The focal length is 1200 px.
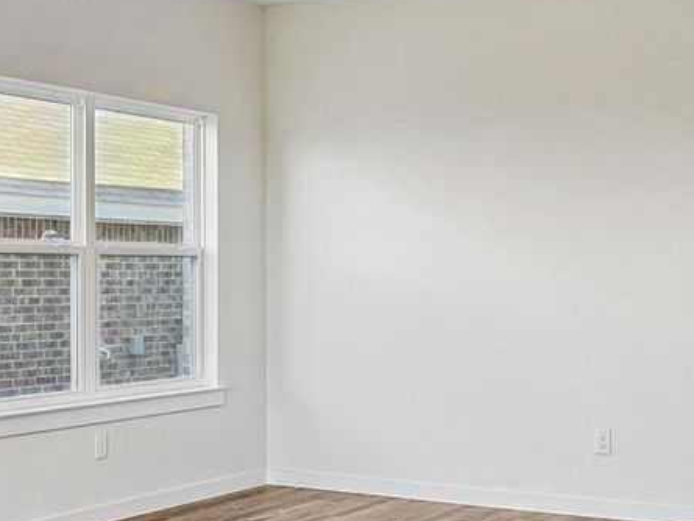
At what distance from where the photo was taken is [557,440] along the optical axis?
582 cm

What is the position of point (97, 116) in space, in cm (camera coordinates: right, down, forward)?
(-118, -68, 570)

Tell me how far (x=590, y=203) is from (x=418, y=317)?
1100mm

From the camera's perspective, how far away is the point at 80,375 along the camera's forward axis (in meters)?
5.58

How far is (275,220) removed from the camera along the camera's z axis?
6.70 metres

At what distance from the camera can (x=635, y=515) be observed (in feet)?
18.4

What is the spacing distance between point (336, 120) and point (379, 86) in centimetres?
32

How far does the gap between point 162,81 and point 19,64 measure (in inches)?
36.5

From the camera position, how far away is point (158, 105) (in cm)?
596

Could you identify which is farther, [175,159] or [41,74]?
[175,159]

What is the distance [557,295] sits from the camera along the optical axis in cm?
583

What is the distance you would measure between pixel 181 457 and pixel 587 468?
2.03 meters

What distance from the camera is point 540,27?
590 cm

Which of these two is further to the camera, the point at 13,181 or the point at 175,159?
the point at 175,159

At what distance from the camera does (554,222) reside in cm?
585

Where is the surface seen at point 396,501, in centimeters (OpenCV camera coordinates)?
(26, 125, 615)

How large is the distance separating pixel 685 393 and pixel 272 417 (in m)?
2.34

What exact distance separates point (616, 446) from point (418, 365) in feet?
3.71

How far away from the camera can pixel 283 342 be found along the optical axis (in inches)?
263

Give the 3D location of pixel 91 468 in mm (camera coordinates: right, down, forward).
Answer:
(-1183, 964, 5527)

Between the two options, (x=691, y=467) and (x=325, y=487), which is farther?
(x=325, y=487)
